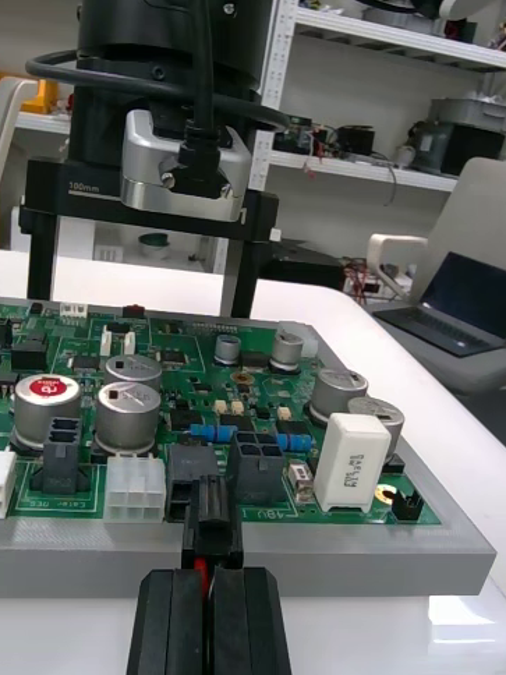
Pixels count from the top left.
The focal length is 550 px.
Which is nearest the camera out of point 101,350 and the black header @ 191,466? The black header @ 191,466
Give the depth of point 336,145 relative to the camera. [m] 2.919 m
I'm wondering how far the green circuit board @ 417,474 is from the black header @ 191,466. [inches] 2.9 in
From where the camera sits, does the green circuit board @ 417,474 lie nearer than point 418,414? Yes
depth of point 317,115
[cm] 297.7 cm
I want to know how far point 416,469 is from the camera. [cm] 17.6 cm
